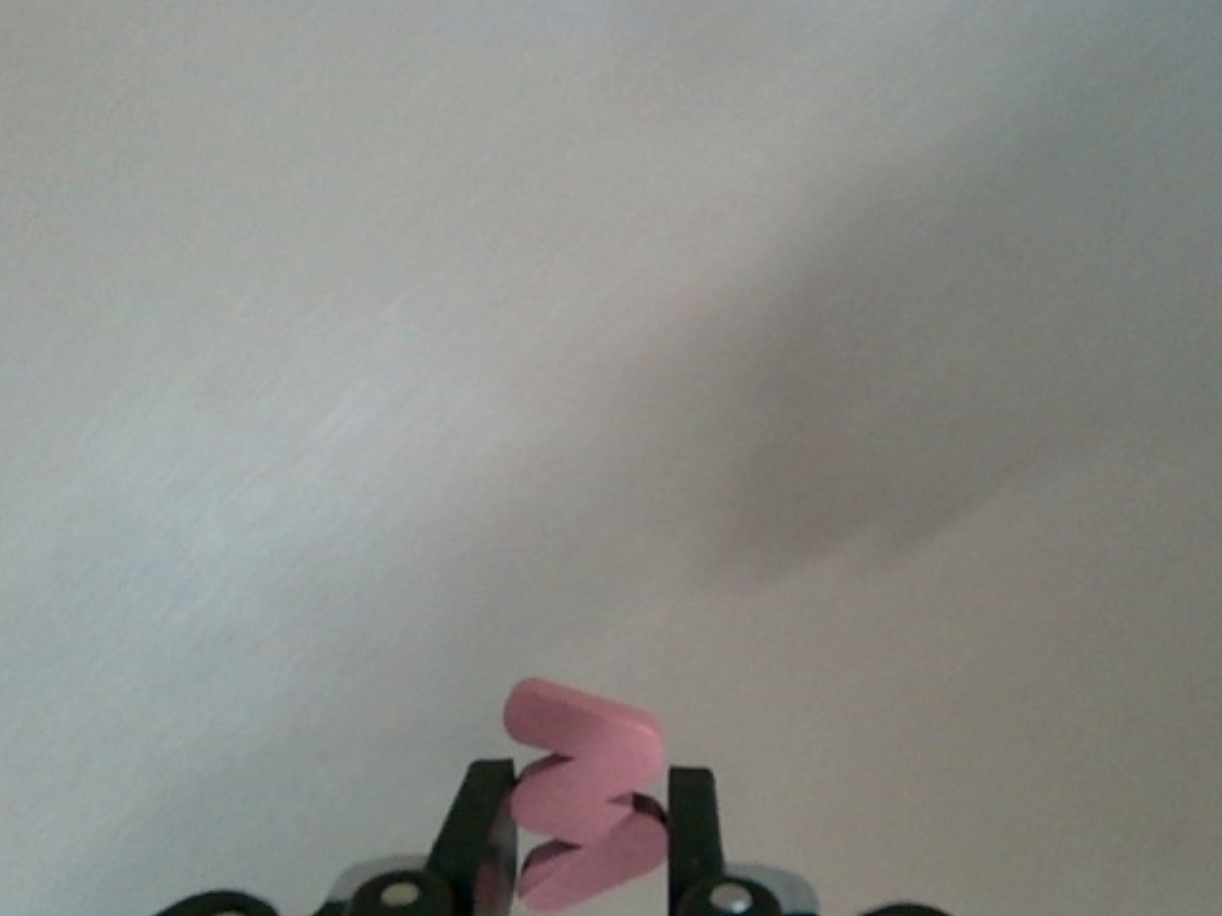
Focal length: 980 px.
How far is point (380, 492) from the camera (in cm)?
22.4
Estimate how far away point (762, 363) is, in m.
0.214
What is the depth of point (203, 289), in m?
0.212
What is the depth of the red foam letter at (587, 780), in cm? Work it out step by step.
Physical size ≈ 3.1 cm
Edge pixels: (580, 692), (598, 894)
Size in pixels = √((598 − 580)² + (894 − 692)²) = 203 px
Depth = focal length × physical size ÷ size in pixels = 980 × 3.1 ÷ 203 = 15.0 cm
